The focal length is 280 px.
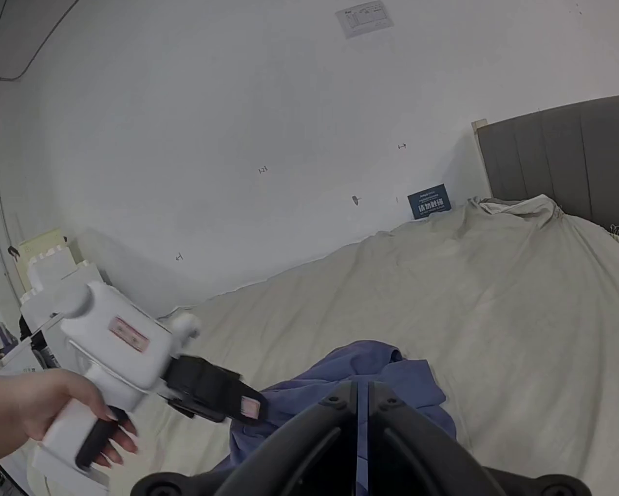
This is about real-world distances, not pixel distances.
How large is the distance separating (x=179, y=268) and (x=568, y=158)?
67.04 inches

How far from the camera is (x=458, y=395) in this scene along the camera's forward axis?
28.5 centimetres

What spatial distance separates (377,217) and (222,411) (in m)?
1.085

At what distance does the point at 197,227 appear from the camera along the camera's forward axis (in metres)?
1.367

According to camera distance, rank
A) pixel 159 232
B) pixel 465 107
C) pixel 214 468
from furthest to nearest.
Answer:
pixel 159 232 → pixel 465 107 → pixel 214 468

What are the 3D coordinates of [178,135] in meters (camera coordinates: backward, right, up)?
(-1.247, -0.675, 0.559)

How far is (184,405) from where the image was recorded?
0.242 m

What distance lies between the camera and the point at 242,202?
1292mm

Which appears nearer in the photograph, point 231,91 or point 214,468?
point 214,468

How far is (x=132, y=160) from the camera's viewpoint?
1.325 m

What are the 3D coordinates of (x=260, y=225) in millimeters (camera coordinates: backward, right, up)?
(-1307, -235, 106)

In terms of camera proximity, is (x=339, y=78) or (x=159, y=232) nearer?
(x=339, y=78)

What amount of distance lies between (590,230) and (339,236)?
99.7cm

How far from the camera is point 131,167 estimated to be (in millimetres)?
1338

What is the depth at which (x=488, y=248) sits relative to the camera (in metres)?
0.567

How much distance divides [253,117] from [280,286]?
0.759m

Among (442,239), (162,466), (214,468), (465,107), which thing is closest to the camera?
(214,468)

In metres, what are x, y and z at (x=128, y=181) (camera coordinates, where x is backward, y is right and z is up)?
(-1.364, -1.049, 0.381)

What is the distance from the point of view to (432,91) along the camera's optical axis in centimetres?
101.0

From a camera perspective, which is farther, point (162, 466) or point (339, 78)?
point (339, 78)

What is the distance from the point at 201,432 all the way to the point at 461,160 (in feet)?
4.325

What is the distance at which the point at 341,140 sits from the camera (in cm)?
114.4

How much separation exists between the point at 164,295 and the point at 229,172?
0.842 m
